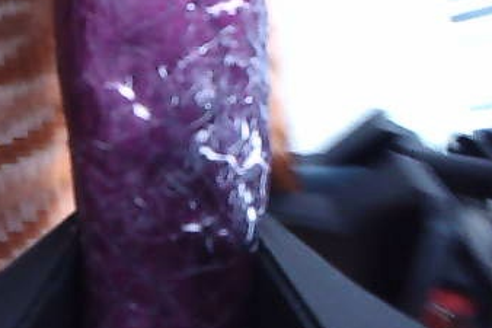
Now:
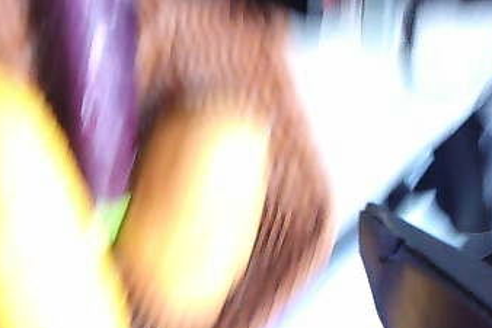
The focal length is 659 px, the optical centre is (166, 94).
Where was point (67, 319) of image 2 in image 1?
on the gripper
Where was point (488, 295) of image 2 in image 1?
on the gripper
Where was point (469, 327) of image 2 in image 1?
on the gripper
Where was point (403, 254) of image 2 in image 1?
on the gripper
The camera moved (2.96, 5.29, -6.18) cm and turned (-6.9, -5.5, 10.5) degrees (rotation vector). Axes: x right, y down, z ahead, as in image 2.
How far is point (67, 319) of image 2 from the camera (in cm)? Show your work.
Same point in image 1: it moves with the camera, so can't triangulate
Estimated depth ≈ 8.7 cm
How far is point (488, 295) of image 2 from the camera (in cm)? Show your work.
Same point in image 1: it moves with the camera, so can't triangulate
Estimated depth ≈ 8.0 cm
